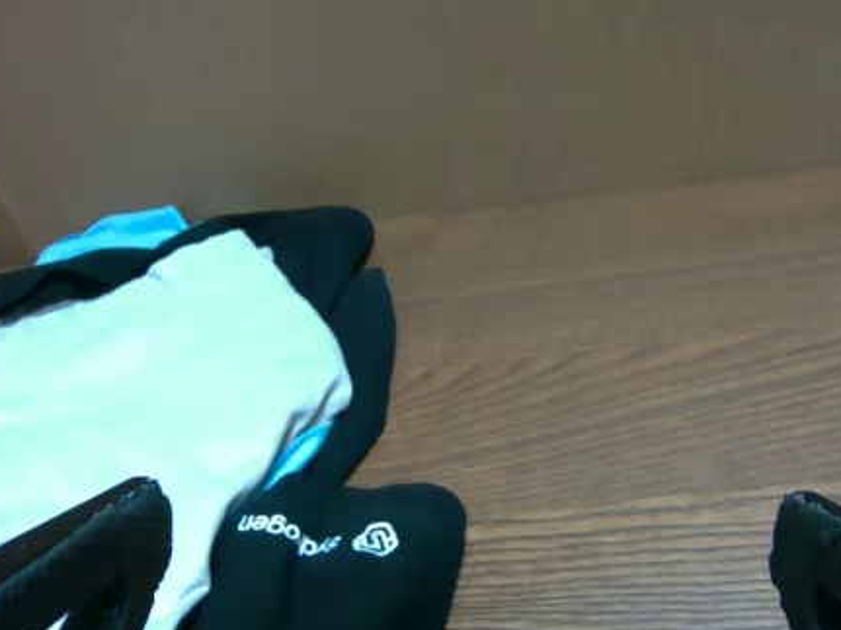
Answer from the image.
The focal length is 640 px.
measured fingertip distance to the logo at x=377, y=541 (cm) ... 18
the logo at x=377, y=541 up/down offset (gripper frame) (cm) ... down 14
